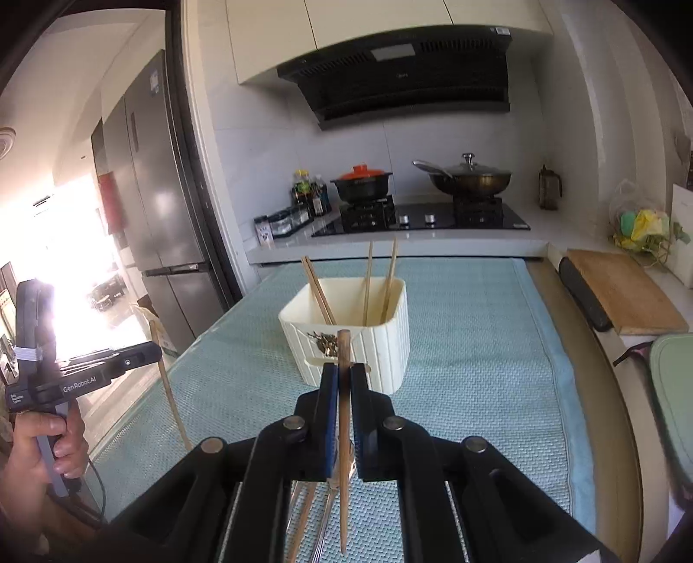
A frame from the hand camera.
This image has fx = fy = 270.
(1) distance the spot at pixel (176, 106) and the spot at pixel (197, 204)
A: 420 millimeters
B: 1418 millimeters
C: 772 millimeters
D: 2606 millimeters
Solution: A
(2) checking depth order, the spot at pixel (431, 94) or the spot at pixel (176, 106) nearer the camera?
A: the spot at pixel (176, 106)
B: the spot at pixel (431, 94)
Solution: A
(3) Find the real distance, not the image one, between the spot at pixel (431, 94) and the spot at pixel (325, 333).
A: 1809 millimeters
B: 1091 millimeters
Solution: B
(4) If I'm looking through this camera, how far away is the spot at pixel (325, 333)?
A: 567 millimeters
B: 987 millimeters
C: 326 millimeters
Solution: C
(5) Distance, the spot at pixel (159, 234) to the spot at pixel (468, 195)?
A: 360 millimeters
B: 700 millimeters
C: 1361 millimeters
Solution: C
